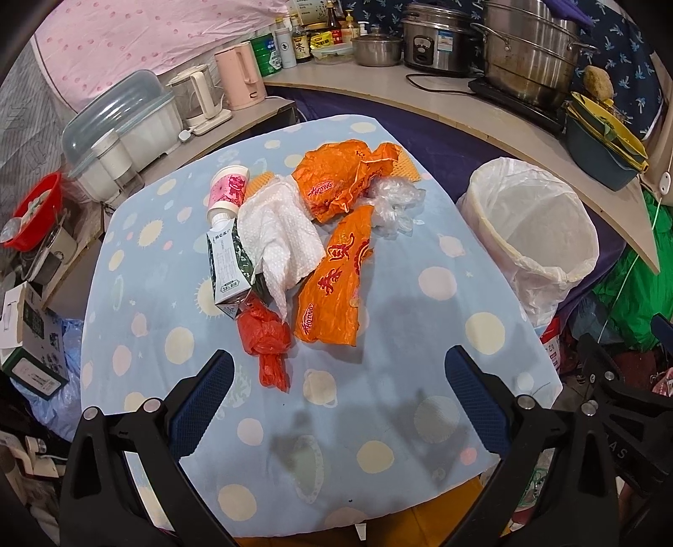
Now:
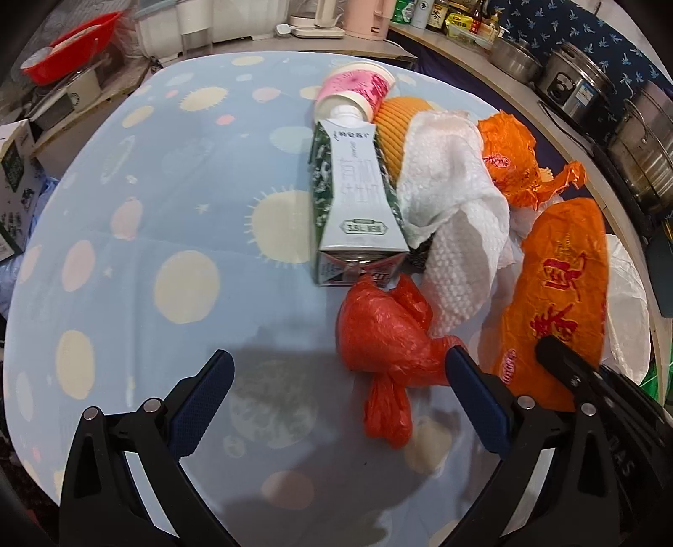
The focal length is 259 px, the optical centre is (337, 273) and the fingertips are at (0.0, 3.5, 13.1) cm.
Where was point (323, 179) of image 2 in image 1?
[212, 269]
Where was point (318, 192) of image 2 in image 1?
[211, 277]
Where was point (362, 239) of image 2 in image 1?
[229, 292]
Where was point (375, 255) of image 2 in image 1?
[240, 295]
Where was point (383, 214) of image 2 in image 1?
[237, 275]
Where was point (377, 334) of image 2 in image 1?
[248, 332]
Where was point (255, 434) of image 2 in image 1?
[226, 403]
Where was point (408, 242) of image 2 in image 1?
[250, 282]
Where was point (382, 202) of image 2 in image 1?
[236, 269]
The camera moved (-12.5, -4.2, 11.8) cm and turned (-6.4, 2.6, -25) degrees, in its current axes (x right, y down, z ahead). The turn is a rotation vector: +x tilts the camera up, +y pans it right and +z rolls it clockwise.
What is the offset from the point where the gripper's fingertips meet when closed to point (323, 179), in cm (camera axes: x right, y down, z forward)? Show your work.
Same point in image 1: (212, 269)
Lens distortion: too large to triangulate
Estimated depth ≈ 14.2 cm
Right of the camera ≈ -0.8 cm
Down from the camera ≈ -5.4 cm
From the fingertips = (right, down, depth) - fingertips = (-0.8, -5.4, 14.2) - (0.0, 3.5, 13.1) = (-0.8, -8.9, 1.1) cm
Between the fingers? no
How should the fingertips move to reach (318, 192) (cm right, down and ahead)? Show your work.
Same point in image 1: (211, 277)
Lens distortion: too large to triangulate
Estimated depth ≈ 13.9 cm
Right of the camera ≈ -1.0 cm
Down from the camera ≈ -4.5 cm
From the fingertips = (right, down, depth) - fingertips = (-1.0, -4.5, 13.9) - (0.0, 3.5, 13.1) = (-1.0, -8.0, 0.8) cm
Between the fingers? no
